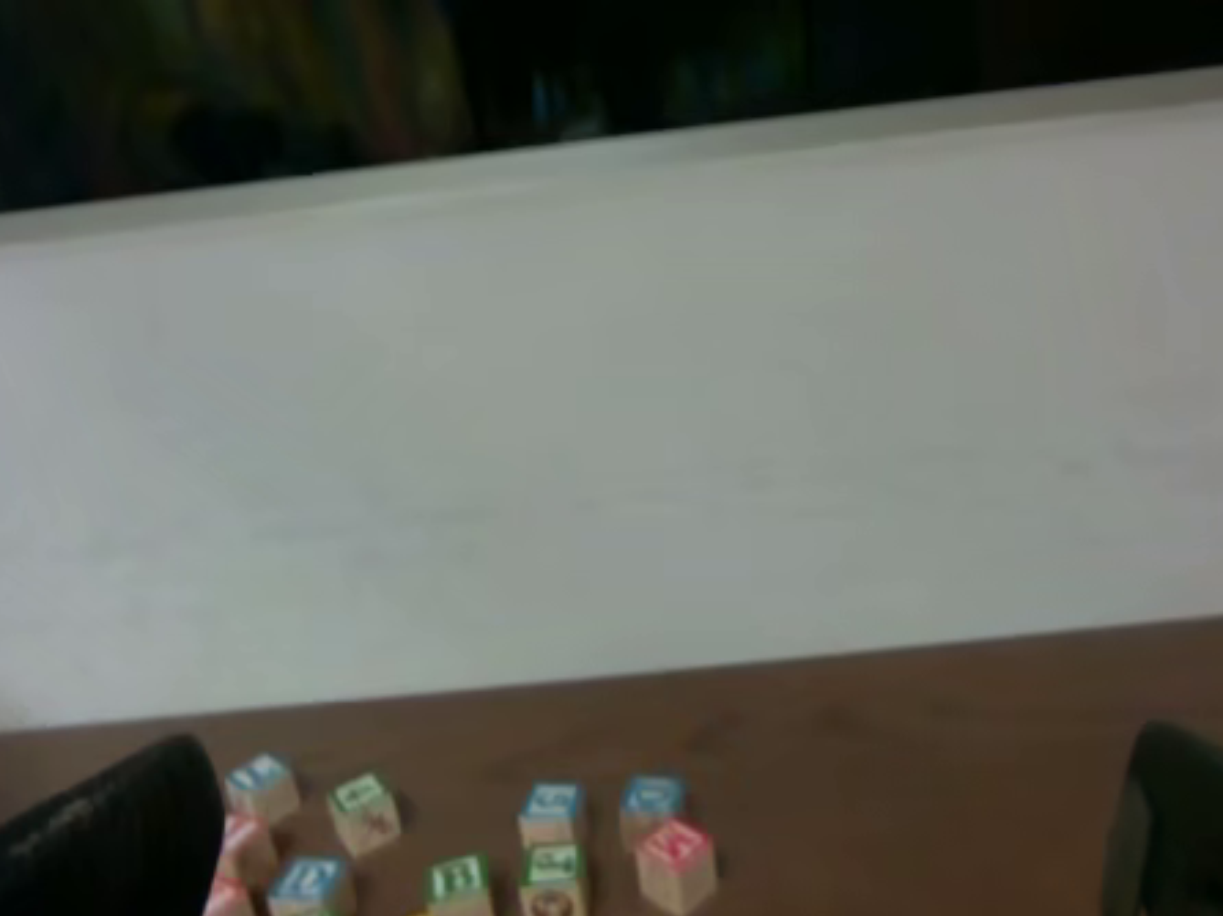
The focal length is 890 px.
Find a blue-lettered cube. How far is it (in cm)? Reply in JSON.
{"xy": [313, 889], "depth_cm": 44.8}
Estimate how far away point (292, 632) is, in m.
0.66
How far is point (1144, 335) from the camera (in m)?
0.58
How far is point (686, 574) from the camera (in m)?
0.65
